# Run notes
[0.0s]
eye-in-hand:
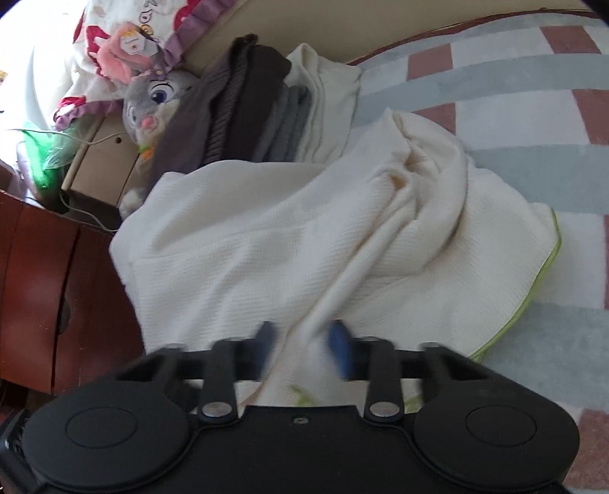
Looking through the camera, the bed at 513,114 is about 7 in away.
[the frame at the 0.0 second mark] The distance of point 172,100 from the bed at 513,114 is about 24 in.
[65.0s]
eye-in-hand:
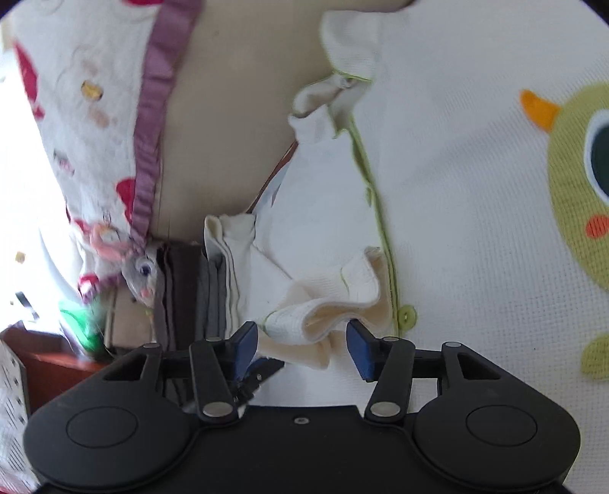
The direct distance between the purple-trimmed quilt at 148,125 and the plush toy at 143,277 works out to 21 in.
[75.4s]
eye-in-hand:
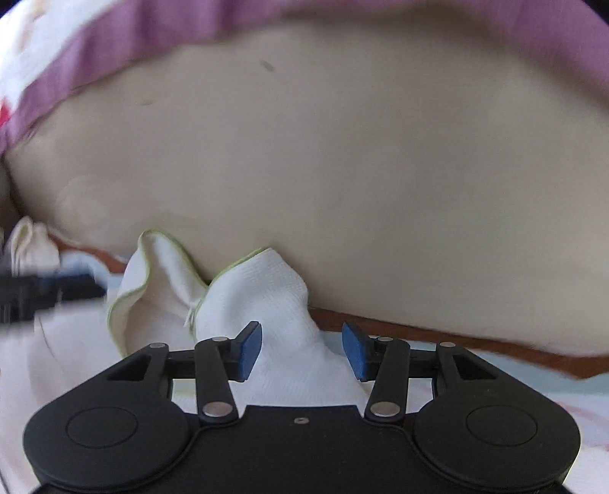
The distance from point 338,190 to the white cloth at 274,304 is 4 in.
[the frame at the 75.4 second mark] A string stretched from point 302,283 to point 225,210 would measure 3 in.
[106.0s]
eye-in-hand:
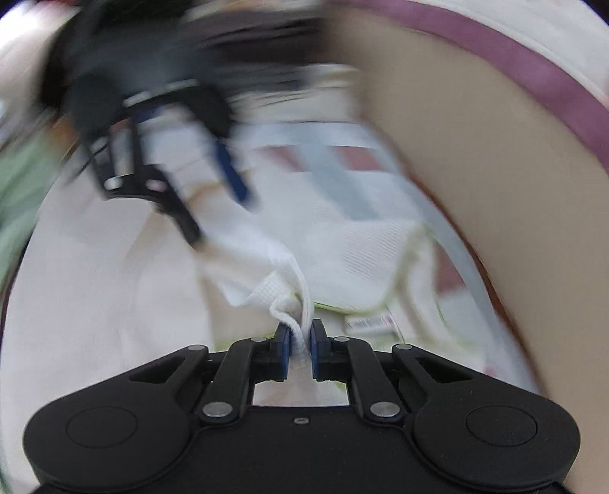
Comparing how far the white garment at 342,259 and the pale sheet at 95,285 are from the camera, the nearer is the pale sheet.
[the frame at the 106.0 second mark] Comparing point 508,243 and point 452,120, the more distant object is point 452,120.
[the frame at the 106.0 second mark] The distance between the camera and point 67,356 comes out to 6 in.
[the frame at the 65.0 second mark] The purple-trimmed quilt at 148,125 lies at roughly 14 in from the camera.
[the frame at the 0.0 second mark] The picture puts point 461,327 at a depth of 6 in.
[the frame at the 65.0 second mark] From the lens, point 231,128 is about 16 in away.
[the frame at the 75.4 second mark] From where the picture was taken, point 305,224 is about 7 in away.
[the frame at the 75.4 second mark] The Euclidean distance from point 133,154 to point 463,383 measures 10 in.
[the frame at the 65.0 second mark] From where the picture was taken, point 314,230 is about 13 in away.
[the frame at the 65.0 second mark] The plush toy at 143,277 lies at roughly 30 in from the camera.
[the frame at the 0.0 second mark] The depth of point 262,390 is 7 in.
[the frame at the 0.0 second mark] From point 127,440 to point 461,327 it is 7 in.
